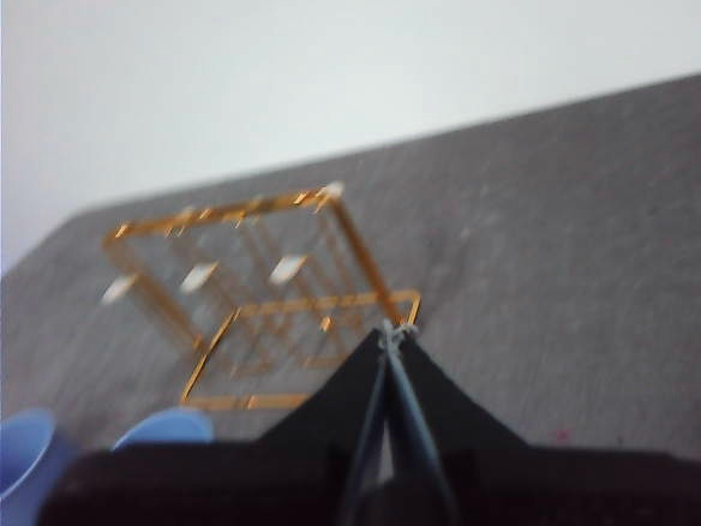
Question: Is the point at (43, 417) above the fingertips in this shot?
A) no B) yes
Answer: A) no

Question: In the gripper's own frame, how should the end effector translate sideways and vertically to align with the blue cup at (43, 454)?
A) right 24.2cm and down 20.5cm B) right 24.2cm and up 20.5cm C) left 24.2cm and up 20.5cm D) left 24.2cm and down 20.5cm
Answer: D) left 24.2cm and down 20.5cm

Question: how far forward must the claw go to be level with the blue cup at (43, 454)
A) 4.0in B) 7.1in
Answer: B) 7.1in

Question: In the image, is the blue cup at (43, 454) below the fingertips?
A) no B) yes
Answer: B) yes

